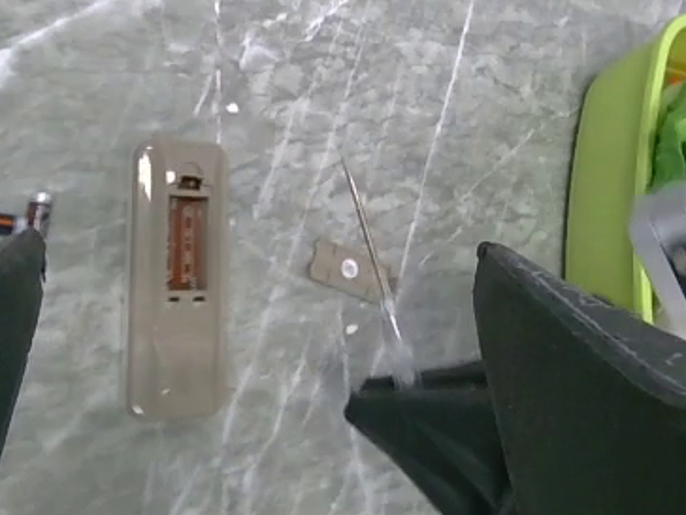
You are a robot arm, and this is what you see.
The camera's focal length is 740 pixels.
width (the remote control at (x=174, y=353)) - 4.6 cm
the remote control at (x=174, y=353)/the lime-green bowl at (x=598, y=165) closer to camera - the remote control
physical length of the remote control at (x=174, y=353) - 13.2 cm
